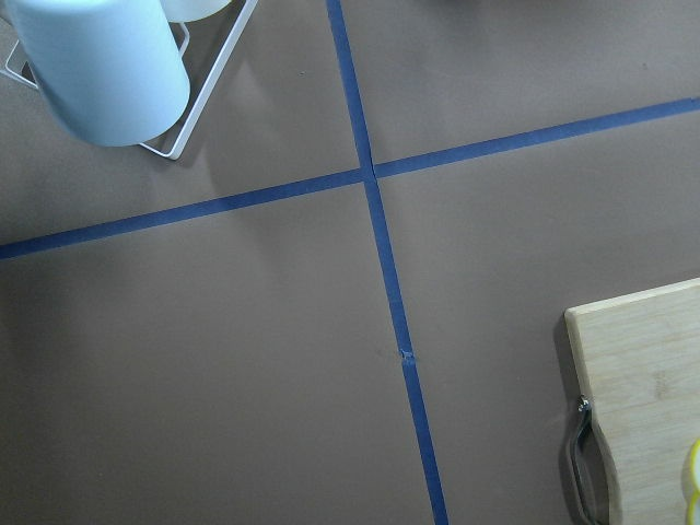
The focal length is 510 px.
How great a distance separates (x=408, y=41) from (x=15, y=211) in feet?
1.014

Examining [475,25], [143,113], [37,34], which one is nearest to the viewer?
[37,34]

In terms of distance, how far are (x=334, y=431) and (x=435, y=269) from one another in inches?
5.47

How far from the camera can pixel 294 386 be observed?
37.0 cm

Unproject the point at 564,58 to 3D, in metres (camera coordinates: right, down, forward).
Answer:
(0.152, -0.147, 0.360)

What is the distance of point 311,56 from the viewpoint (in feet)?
1.189

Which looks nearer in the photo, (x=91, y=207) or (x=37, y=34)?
(x=37, y=34)

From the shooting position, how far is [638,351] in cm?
35.0

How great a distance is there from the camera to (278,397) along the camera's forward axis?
37.0 centimetres

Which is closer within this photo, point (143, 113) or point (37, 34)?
point (37, 34)

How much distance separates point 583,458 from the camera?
36.6 centimetres

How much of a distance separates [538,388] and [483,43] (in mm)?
250

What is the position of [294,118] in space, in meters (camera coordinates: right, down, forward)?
(-0.040, -0.105, 0.364)

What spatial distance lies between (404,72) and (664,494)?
0.349 metres

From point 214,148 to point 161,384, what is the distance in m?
0.176

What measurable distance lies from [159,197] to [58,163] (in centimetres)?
7.7

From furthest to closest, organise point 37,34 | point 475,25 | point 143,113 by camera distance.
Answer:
point 475,25 → point 143,113 → point 37,34

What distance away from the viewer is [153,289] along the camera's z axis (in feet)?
1.211

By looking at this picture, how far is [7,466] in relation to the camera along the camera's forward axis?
0.374 metres

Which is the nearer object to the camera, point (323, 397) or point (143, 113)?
point (143, 113)

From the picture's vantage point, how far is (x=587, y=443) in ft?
1.200

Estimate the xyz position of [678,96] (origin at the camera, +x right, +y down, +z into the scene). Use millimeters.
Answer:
(233, -120, 360)

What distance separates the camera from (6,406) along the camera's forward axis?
0.373 meters
